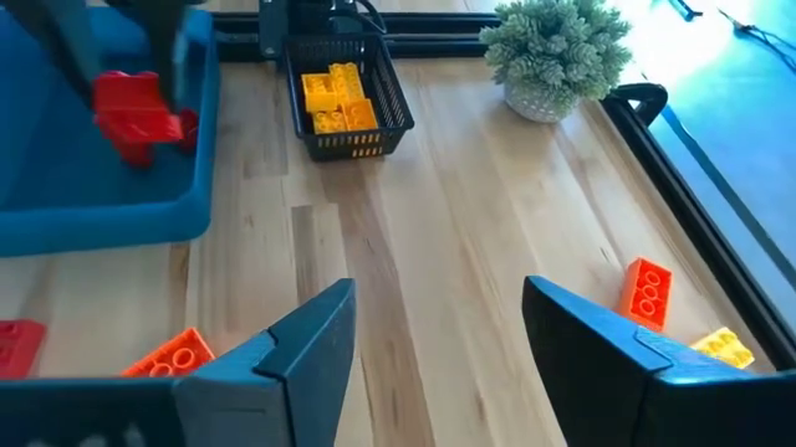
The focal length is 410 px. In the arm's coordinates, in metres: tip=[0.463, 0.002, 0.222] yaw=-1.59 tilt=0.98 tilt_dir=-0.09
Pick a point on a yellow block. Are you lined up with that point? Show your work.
Yellow block: pixel (719, 345)
Spot straight below the gripper: (386, 428)
Error right in the picture ~ 0.286 m
Error up in the picture ~ 0.066 m
Picture right, in the arm's axes = (cos(yaw), sin(yaw)) = (cos(-1.59), sin(-1.59)) = (-0.019, -1.000)
Picture up, in the arm's axes = (-sin(yaw), cos(yaw)) = (1.000, -0.019)
Move = error right * picture right + error up * picture up = 0.286 * (-0.019, -1.000) + 0.066 * (1.000, -0.019) = (0.061, -0.287) m
New position = tip + move = (0.463, 0.002) + (0.061, -0.287) = (0.524, -0.285) m
Length of the move = sqrt(0.061**2 + (-0.287)**2) = 0.293 m
Lined up (within 0.02 m)? 0.293 >= 0.02, so no
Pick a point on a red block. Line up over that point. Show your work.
Red block: pixel (20, 330)
Spot straight below the gripper: (386, 428)
Error right in the picture ~ -0.258 m
Error up in the picture ~ 0.051 m
Picture right, in the arm's axes = (cos(yaw), sin(yaw)) = (cos(-1.59), sin(-1.59)) = (-0.019, -1.000)
Picture up, in the arm's axes = (-sin(yaw), cos(yaw)) = (1.000, -0.019)
Move = error right * picture right + error up * picture up = -0.258 * (-0.019, -1.000) + 0.051 * (1.000, -0.019) = (0.056, 0.257) m
New position = tip + move = (0.463, 0.002) + (0.056, 0.257) = (0.519, 0.259) m
Length of the move = sqrt(0.056**2 + 0.257**2) = 0.263 m
Lined up before moving (within 0.02 m)? 0.263 >= 0.02, so no
